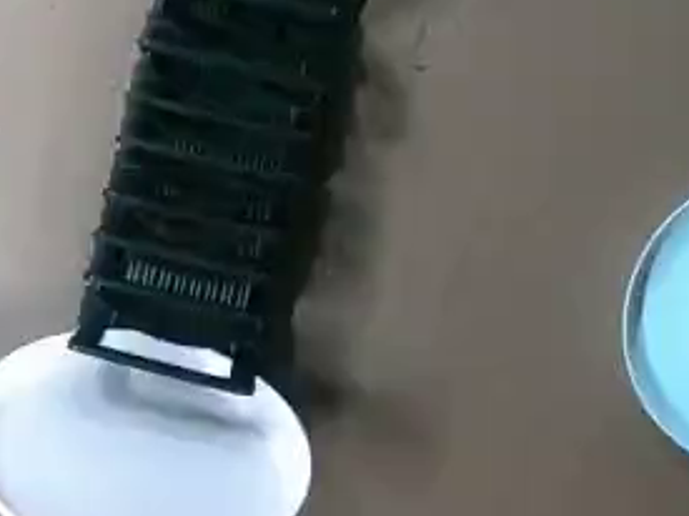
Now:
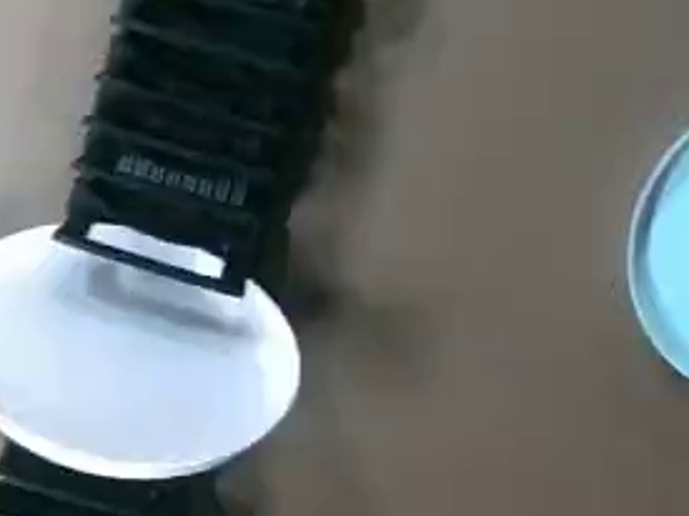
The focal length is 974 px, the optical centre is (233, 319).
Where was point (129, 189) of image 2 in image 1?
[137, 296]
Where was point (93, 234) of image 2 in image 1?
[105, 340]
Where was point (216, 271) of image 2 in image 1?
[225, 371]
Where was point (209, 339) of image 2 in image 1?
[221, 437]
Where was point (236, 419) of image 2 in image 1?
[252, 515]
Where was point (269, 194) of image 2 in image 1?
[271, 294]
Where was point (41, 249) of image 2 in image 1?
[55, 357]
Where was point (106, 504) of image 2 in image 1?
out of view
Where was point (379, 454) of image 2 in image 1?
out of view
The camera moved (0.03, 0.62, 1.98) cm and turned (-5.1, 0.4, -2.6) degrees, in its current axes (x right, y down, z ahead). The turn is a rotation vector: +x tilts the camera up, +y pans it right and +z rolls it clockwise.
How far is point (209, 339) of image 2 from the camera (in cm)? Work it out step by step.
In image 1: (221, 437)
Lens distortion: small
With the camera's turn undone = (221, 437) rotated by (5.1, -0.4, 2.6) degrees = (211, 349)
Shift in y = 349 - 339 = 10 px
Pixels from centre = 349 - 319 = 30 px
Depth = (focal length * move down - pixels from centre * move ahead) / shift = (974 * 0.62 - 30 * 1.98) / 10 = (603.88 - 59.4) / 10 = 544.48 / 10 = 54.4 cm
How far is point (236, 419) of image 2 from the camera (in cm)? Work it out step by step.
In image 1: (252, 515)
Lens distortion: small
With the camera's turn undone = (252, 515) rotated by (5.1, -0.4, 2.6) degrees = (238, 427)
Shift in y = 427 - 419 = 8 px, too small to triangulate
Depth by eye ≈ 47.8 cm
